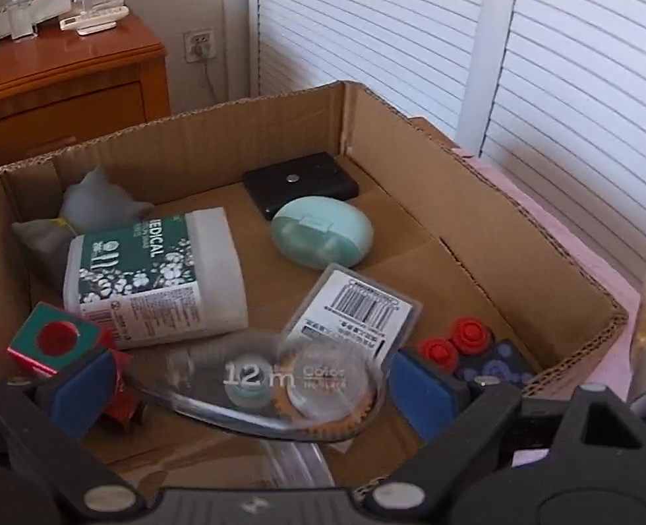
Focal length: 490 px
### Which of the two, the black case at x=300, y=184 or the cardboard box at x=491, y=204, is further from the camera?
The black case

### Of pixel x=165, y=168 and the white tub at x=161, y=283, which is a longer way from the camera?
Pixel x=165, y=168

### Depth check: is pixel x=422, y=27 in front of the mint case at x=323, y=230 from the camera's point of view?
No

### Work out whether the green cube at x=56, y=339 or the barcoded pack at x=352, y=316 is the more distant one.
The barcoded pack

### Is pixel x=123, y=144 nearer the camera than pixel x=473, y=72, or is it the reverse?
Pixel x=123, y=144

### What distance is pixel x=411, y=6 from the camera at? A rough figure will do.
68 centimeters

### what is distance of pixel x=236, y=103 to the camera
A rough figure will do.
30 centimeters

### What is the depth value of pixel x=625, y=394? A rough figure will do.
25 centimeters

